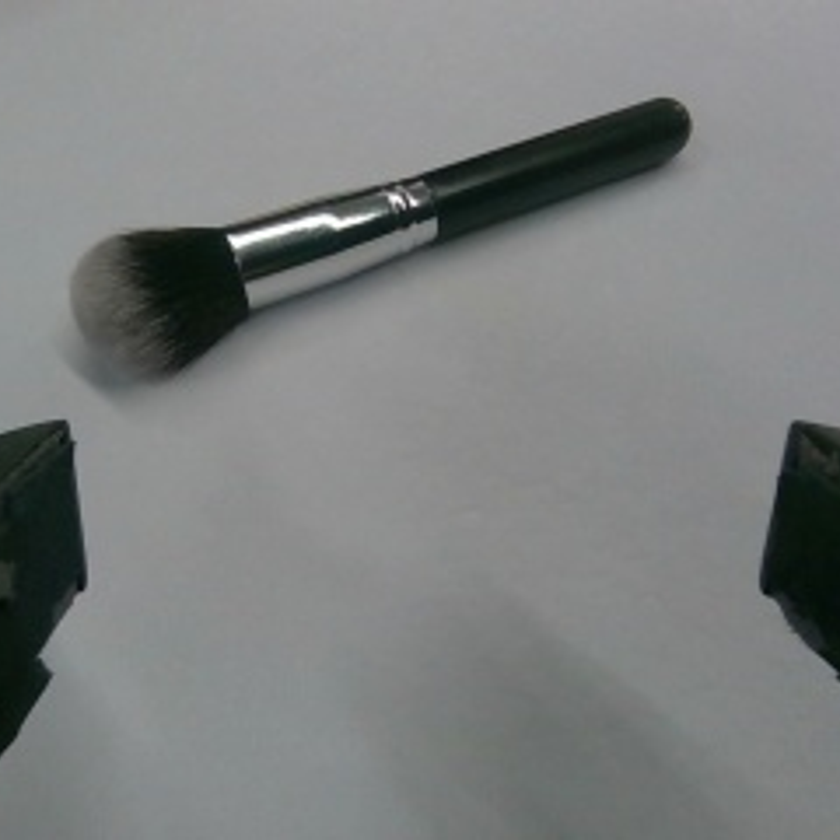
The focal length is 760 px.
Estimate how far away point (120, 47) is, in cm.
27.2
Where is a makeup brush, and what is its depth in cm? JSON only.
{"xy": [173, 285], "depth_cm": 17.0}
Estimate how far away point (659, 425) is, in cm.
16.2
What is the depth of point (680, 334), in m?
0.176
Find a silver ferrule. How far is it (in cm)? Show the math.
Pixel: (320, 239)
Endpoints: (241, 267), (433, 203)
Span in pixels = √((433 − 241)² + (267 − 203)²) = 202 px
Real span ≈ 5.0 cm
Distance = focal length × real span / span in pixels = 760 × 5.0 / 202 = 18.8 cm
